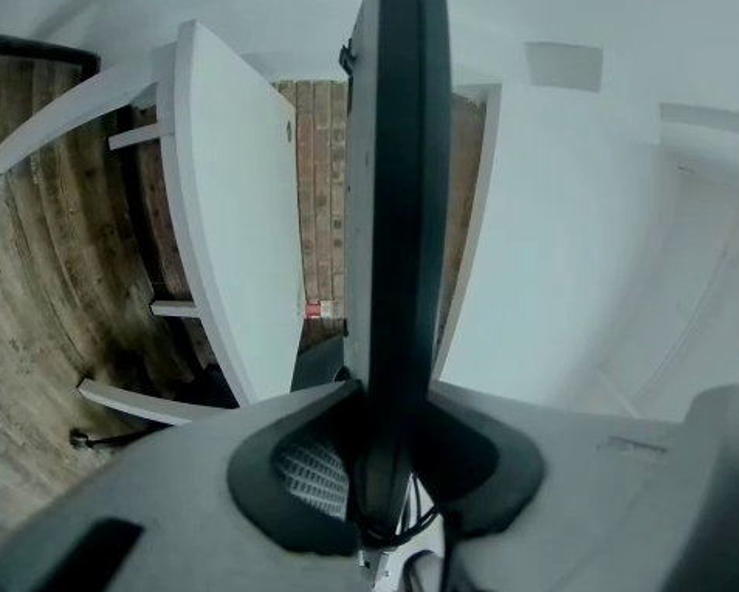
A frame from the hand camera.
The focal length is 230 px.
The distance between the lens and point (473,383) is 1.368 metres.
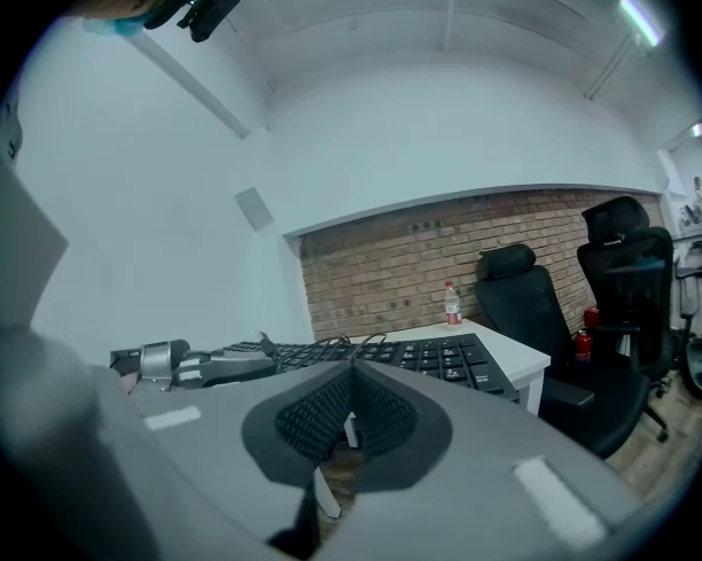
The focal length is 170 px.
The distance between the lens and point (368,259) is 1.059 metres.
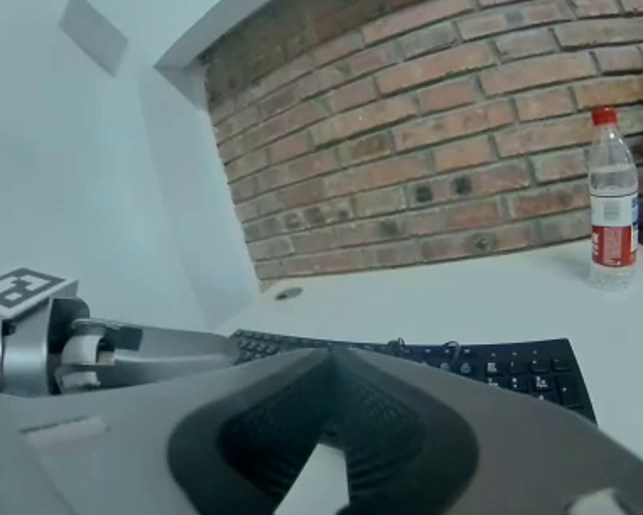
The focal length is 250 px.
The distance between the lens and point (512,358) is 0.203 metres.
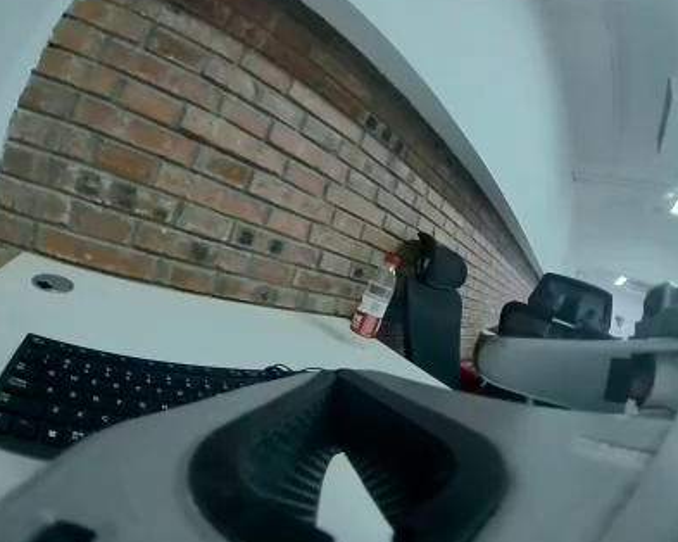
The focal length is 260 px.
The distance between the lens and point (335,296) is 0.809 metres.
